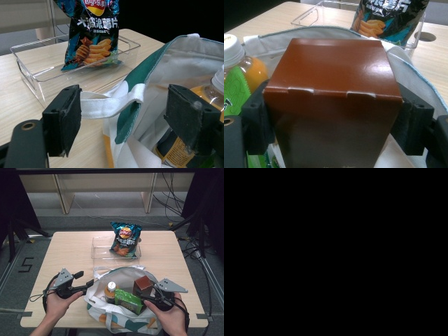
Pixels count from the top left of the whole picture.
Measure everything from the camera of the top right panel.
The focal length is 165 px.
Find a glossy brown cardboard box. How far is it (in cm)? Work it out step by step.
Location: (334, 100)
Edges: (265, 103), (401, 103)
Span in pixels = 401 - 265 = 136 px
Actual span ≈ 5.8 cm
Depth = focal length * actual span / span in pixels = 165 * 5.8 / 136 = 7.0 cm
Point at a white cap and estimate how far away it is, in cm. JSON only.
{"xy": [225, 50], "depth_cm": 14.0}
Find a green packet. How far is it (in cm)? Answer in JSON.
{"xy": [234, 90], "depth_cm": 13.9}
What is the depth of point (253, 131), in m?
0.071
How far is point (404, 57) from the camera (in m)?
0.149
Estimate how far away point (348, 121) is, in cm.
7.6
